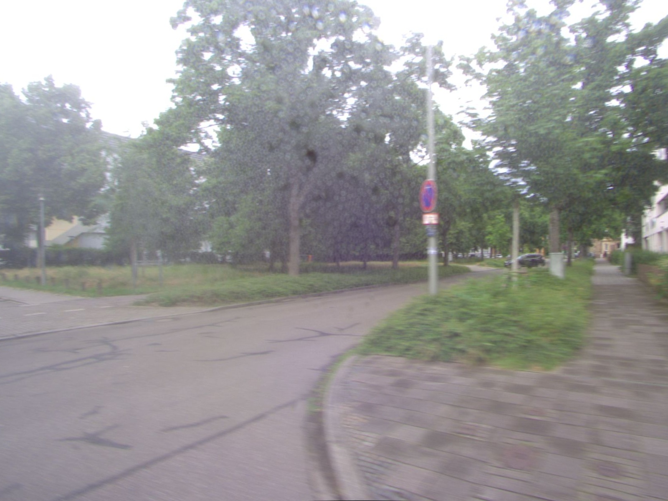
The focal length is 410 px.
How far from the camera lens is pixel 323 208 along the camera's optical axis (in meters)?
25.2

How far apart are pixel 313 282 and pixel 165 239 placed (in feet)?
90.4

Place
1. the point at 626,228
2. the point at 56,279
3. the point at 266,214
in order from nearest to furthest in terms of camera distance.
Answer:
the point at 56,279, the point at 266,214, the point at 626,228

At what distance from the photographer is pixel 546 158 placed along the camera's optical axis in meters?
10.1

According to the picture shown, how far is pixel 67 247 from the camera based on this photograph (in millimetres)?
37938

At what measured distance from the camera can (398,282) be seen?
2480 centimetres

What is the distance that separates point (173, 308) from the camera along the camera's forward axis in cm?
1297

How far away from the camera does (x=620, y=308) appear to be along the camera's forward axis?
1039 centimetres

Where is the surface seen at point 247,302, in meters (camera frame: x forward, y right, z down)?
(14.54, -3.02, 1.74)

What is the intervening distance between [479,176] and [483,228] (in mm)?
57730

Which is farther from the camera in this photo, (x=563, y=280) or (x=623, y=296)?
(x=623, y=296)

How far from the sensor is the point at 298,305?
13.5 m

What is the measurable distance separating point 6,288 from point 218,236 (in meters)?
11.2

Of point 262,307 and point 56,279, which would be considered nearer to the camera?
point 262,307

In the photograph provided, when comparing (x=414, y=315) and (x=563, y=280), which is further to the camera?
(x=563, y=280)

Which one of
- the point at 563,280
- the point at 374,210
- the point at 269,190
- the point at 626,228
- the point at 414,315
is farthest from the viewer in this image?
the point at 626,228

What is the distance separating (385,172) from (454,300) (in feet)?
48.5

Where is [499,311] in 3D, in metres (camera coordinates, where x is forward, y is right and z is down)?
(5.97, 2.47, 0.87)

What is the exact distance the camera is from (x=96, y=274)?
69.2ft

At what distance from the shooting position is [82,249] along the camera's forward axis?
38.6 metres

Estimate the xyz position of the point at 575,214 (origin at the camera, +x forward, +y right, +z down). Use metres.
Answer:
(26.43, 16.11, -2.30)

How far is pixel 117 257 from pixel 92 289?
88.6 ft

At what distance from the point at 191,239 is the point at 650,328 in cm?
3821
